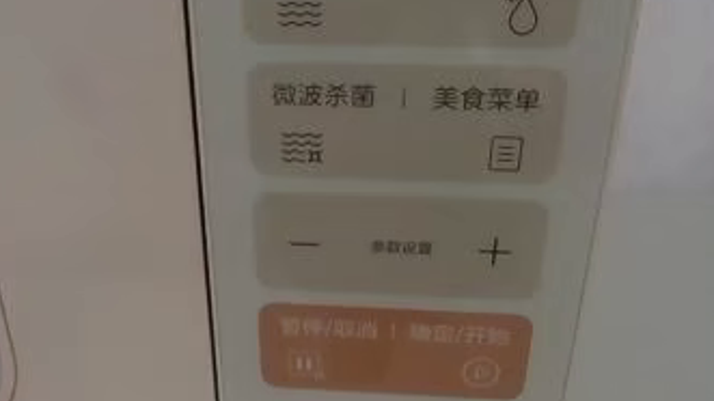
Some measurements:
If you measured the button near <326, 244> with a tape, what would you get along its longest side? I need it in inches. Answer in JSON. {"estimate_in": 2.3}
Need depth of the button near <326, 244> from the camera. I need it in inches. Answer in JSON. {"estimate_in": 6.8}
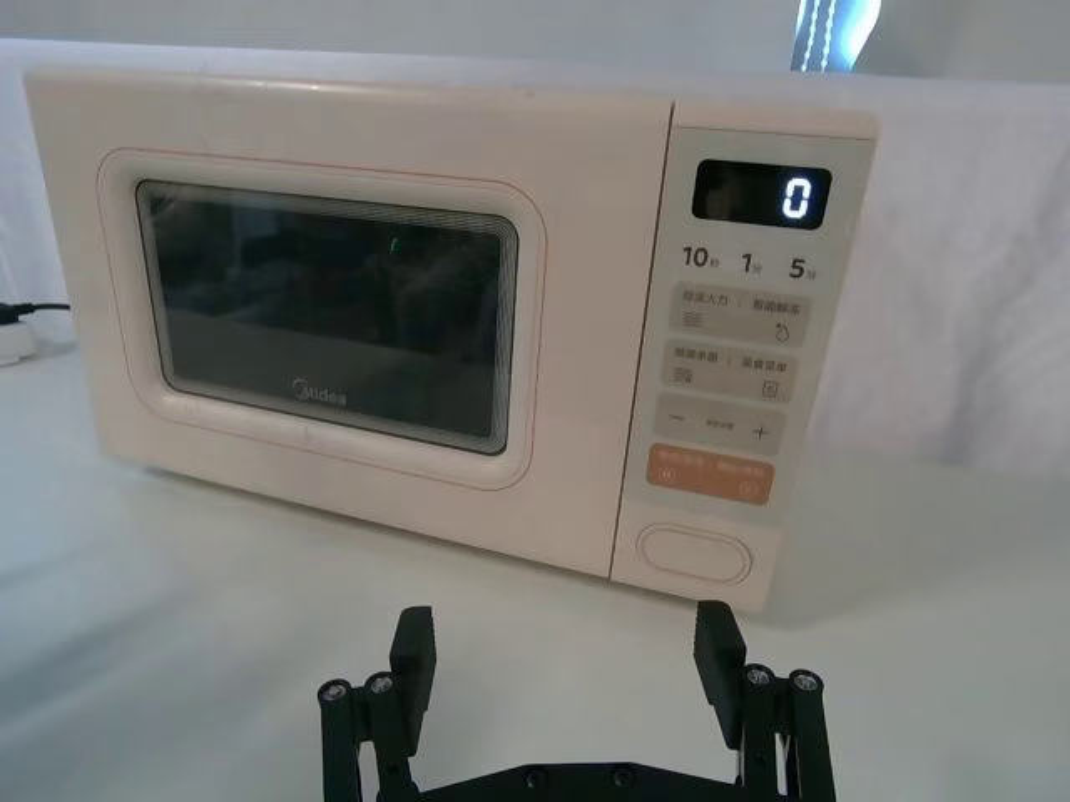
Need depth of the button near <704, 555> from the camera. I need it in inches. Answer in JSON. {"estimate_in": 13.0}
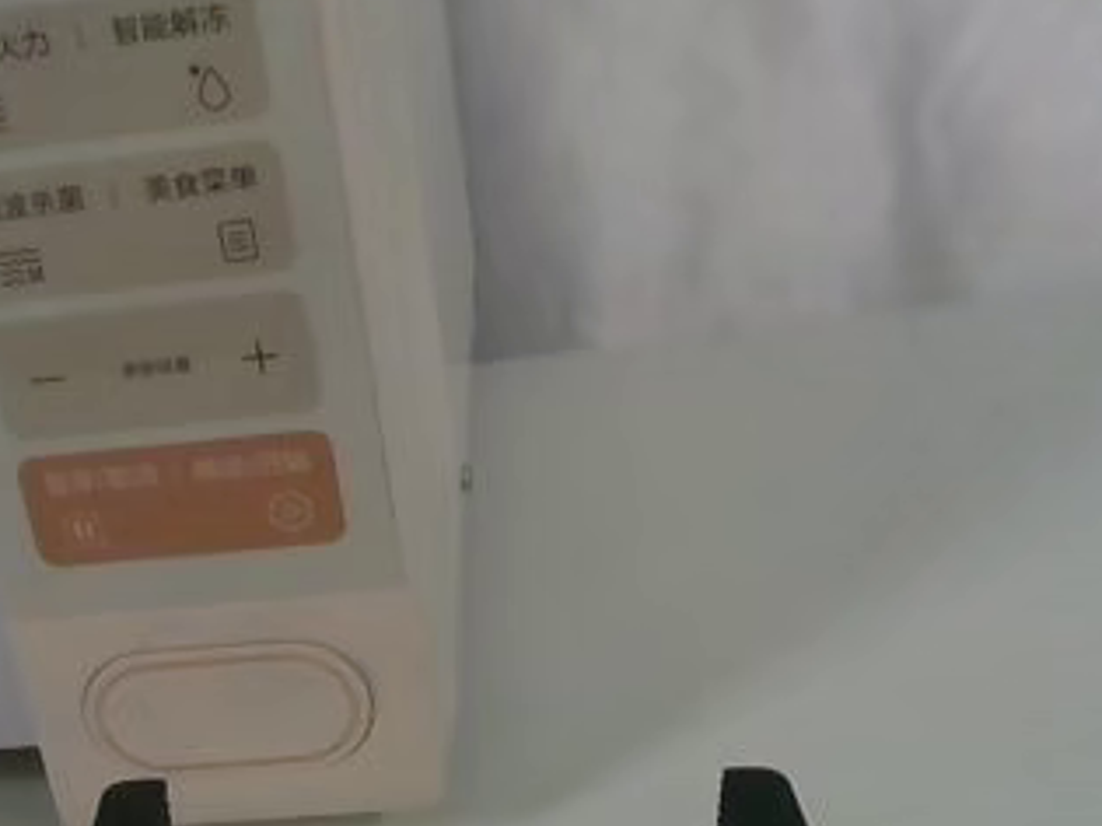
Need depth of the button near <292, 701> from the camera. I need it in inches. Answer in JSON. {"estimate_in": 10.5}
